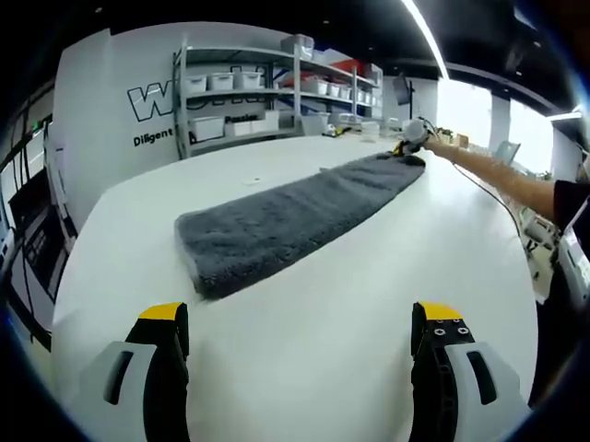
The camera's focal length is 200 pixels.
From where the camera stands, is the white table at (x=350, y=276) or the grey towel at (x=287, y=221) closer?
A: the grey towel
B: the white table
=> B: the white table
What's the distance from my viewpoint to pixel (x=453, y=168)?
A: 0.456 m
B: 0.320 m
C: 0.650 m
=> C: 0.650 m
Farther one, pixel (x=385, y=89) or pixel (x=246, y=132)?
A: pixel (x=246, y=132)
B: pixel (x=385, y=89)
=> B: pixel (x=385, y=89)
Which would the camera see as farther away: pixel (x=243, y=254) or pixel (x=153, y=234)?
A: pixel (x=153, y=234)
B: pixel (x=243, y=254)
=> A: pixel (x=153, y=234)
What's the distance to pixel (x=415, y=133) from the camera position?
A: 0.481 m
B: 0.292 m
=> A: 0.481 m
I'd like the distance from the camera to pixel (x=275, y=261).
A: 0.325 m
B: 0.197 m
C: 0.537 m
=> B: 0.197 m
